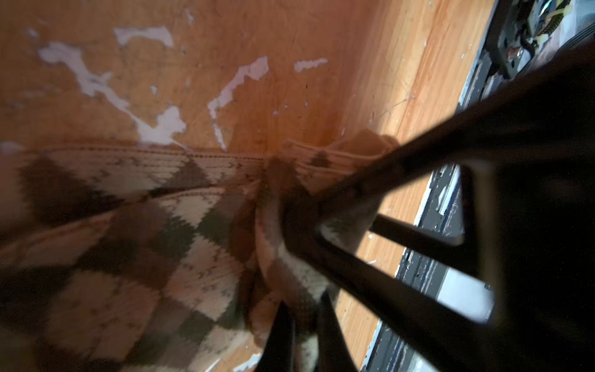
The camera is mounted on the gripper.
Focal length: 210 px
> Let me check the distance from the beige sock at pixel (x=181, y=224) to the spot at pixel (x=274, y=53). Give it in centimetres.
7.4cm.
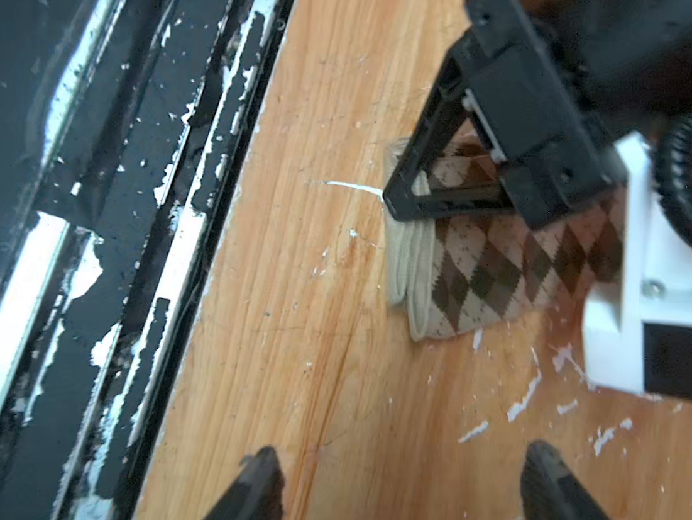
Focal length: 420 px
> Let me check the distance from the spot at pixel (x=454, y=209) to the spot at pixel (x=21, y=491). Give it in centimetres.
19.8cm.
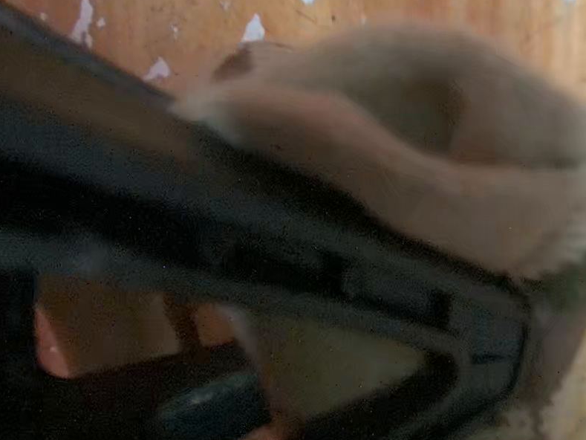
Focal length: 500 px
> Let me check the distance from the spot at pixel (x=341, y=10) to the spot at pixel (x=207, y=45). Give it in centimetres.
4.1cm.
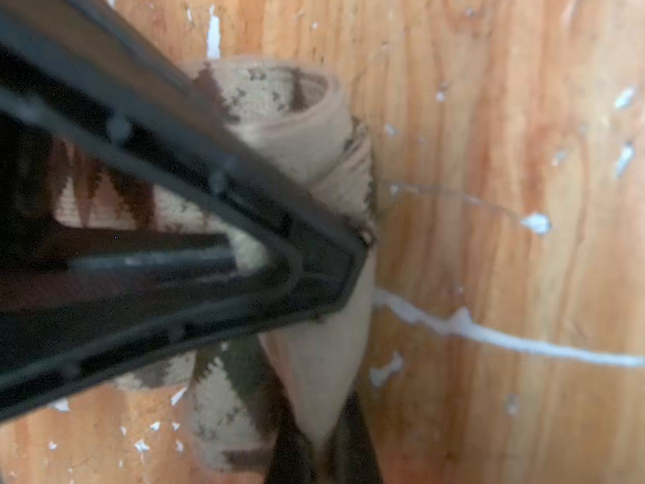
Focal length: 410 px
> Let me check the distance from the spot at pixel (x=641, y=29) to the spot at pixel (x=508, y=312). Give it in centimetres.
4.9cm.
